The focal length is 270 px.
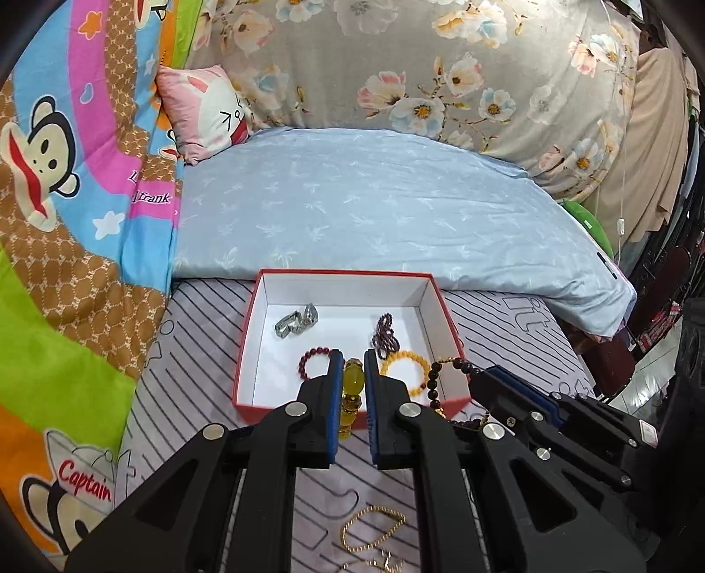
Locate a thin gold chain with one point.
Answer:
(372,531)

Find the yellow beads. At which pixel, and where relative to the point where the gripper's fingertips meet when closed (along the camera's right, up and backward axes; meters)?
[353,384], offset (0.001, -0.010, 0.011)

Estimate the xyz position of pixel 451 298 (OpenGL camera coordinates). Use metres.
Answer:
(0.159, -0.020, -0.416)

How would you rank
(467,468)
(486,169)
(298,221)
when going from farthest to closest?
(486,169) → (298,221) → (467,468)

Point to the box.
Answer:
(344, 282)

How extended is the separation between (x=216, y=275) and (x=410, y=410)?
0.375 metres

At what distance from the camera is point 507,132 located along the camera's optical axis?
0.888 m

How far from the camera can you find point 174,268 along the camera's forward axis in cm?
35.5

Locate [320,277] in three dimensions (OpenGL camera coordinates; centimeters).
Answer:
(-4.1, 1.2, -34.3)

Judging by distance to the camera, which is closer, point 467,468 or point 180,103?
point 467,468

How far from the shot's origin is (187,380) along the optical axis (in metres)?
0.265

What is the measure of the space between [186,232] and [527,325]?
614 millimetres

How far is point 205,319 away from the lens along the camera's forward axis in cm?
33.3

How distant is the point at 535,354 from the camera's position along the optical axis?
1.131ft

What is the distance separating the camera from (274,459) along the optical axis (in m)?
0.056

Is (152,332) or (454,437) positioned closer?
(454,437)

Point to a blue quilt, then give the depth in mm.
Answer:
(375,207), 539 mm

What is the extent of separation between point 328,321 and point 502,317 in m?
0.281

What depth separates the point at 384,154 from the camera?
2.700 ft

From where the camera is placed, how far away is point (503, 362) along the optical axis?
0.333 m

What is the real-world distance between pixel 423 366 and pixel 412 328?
63 millimetres

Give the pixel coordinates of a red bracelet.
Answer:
(314, 359)
